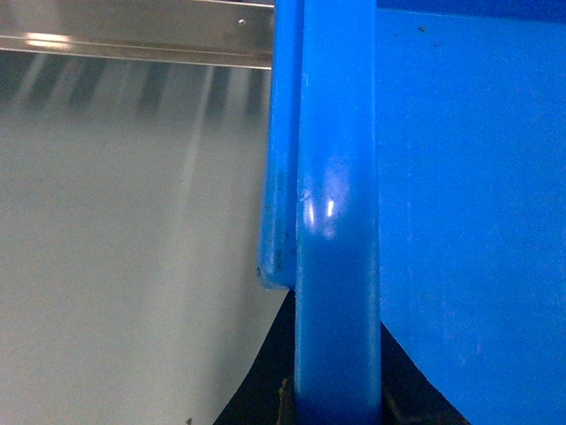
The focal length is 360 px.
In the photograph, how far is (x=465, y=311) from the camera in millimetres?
222

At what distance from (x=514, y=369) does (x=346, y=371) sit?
198mm

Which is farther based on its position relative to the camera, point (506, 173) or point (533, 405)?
point (506, 173)

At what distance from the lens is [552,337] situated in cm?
21.0

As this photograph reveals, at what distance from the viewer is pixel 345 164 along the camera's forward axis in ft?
0.22

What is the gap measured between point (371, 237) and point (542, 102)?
0.831 ft

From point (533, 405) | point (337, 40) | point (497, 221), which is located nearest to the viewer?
point (337, 40)

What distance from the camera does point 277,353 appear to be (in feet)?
0.22

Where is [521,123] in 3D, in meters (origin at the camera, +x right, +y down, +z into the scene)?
(0.158, -0.067, 0.243)

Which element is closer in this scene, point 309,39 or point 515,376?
point 309,39

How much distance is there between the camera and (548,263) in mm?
219

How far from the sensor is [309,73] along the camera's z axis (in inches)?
2.82

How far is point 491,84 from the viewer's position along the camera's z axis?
247 millimetres

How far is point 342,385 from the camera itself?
0.211 feet

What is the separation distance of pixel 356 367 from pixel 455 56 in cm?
25.2

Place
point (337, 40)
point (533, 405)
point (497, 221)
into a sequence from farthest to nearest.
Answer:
1. point (497, 221)
2. point (533, 405)
3. point (337, 40)

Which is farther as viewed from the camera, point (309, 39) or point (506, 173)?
point (506, 173)

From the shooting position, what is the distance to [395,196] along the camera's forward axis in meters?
0.22

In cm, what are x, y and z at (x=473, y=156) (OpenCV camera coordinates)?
(12.5, -4.4, 24.3)

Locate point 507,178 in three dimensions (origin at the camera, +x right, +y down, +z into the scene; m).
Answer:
(0.147, -0.029, 0.242)

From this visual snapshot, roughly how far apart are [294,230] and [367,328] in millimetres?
25

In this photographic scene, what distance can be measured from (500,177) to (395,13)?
13.6 cm

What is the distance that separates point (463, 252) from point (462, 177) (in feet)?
0.17
